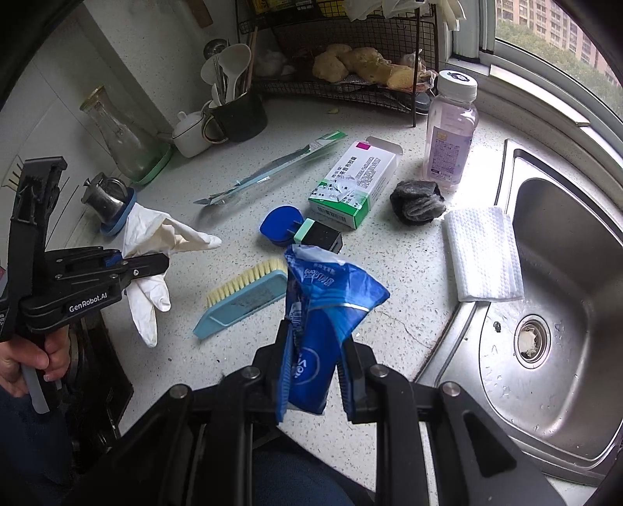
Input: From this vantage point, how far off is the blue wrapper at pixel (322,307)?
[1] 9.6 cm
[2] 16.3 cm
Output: 1
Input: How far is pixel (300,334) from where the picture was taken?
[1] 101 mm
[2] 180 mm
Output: 1
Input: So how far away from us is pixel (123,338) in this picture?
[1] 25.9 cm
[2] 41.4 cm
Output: 1
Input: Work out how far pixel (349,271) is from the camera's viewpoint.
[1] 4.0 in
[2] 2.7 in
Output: 1
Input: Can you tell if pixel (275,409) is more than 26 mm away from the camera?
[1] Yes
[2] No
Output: 1
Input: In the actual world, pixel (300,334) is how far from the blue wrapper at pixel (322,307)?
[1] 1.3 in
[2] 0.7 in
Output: 2
